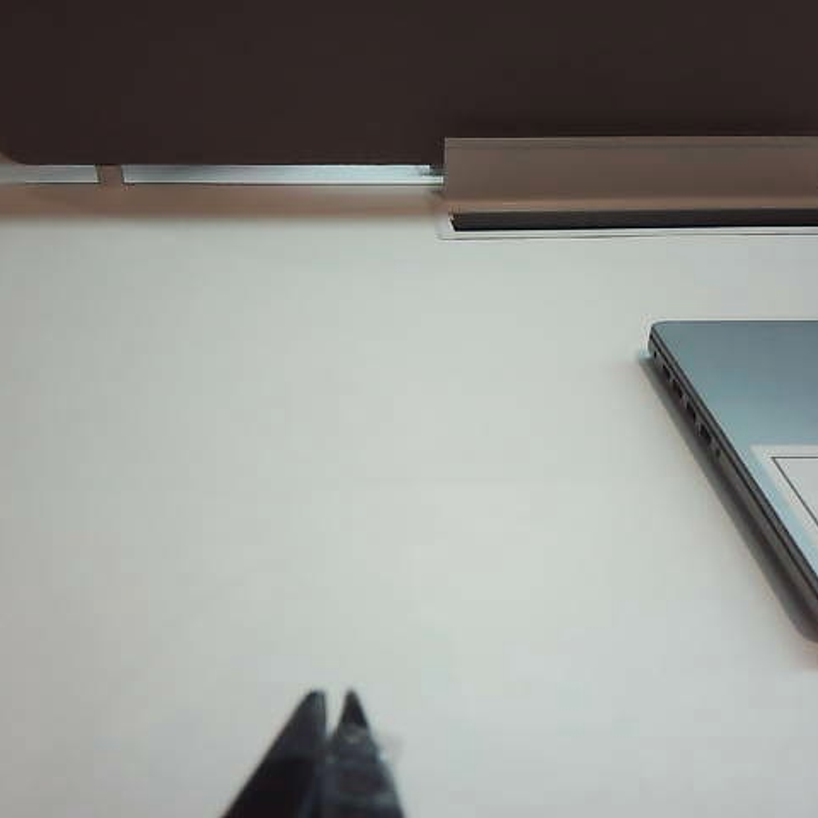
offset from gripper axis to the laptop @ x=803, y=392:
20.7 cm right / 10.4 cm down
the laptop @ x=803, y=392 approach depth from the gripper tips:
28.8 cm
